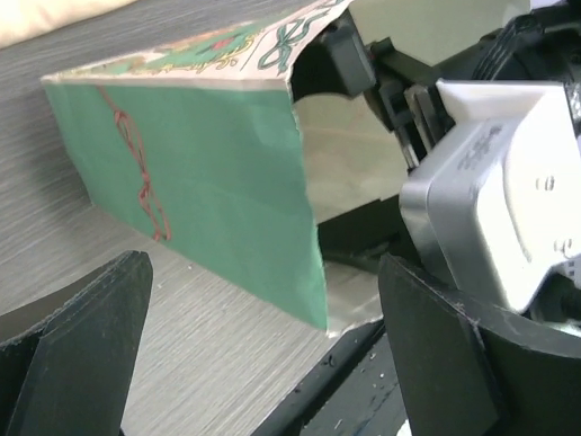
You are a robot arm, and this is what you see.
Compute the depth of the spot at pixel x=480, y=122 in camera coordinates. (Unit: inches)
Close to 5.0 inches.
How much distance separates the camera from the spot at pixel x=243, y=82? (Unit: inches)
I'd estimate 5.4 inches.
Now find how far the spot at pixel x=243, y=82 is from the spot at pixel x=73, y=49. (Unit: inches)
They're about 12.7 inches apart.
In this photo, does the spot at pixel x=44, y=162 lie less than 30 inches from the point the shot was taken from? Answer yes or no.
Yes
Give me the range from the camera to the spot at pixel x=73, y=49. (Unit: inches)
The spot at pixel x=73, y=49 sits about 15.1 inches away.
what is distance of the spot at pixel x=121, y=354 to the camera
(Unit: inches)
I'd say 4.6 inches.
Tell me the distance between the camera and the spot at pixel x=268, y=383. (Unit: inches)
Depth: 18.1 inches.
